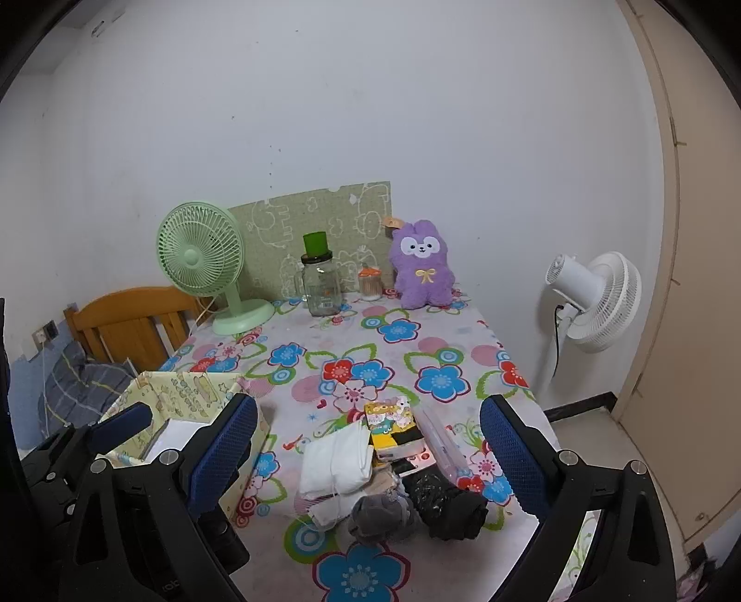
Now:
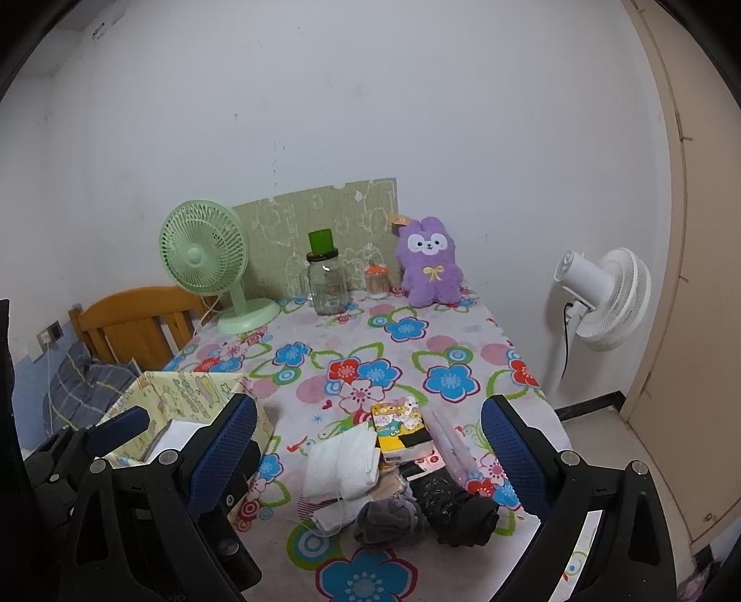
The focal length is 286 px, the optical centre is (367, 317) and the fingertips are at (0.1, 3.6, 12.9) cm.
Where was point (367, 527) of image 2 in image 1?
[362, 521]
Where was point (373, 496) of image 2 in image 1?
[366, 492]
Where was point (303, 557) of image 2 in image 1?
[300, 551]
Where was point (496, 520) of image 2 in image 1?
[485, 515]
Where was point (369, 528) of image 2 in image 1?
[363, 522]
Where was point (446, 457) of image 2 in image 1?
[437, 455]
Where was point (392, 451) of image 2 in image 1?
[384, 448]
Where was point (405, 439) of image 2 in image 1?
[397, 437]
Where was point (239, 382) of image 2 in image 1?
[237, 382]
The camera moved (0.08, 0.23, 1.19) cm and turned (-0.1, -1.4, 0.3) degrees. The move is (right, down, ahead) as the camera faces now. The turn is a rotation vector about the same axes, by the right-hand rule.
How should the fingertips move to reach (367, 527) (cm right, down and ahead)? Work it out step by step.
Same point in image 1: (362, 521)
Lens distortion: too large to triangulate
Depth by eye ≈ 17.5 cm
Right of the camera ≈ 0.0 cm
Down from the camera ≈ 16.0 cm
Offset = (right, down, depth) − fingertips = (0.0, 16.0, 17.5) − (0.1, 3.6, 12.9) = (-0.1, 12.4, 4.6) cm
If I closed now, would that point be between the fingertips? no
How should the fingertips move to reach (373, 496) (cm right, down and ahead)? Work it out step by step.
Same point in image 1: (366, 492)
Lens distortion: too large to triangulate
Depth by eye ≈ 22.7 cm
Right of the camera ≈ 0.5 cm
Down from the camera ≈ 16.6 cm
Offset = (right, down, depth) − fingertips = (0.5, 16.6, 22.7) − (0.1, 3.6, 12.9) = (0.4, 13.0, 9.8) cm
If I closed now, would that point be between the fingertips? no
